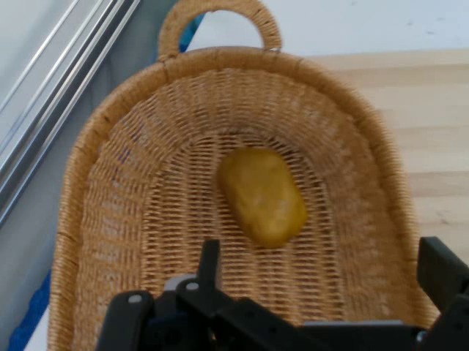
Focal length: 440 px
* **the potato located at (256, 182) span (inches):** 3.5
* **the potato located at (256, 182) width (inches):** 2.2
